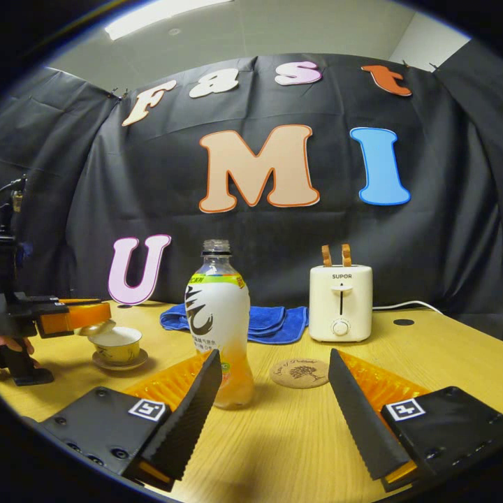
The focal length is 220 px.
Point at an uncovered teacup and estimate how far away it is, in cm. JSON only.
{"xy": [118, 344], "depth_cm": 21.8}
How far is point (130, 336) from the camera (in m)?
0.25
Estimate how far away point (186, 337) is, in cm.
41.5
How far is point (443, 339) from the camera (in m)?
0.32
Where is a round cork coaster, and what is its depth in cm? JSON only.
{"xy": [300, 372], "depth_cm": 28.3}
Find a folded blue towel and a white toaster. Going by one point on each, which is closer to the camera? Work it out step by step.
Folded blue towel: pixel (258, 323), depth ≈ 48.3 cm
White toaster: pixel (341, 302), depth ≈ 37.5 cm
Comparison: 37.5 < 48.3
Answer: white toaster
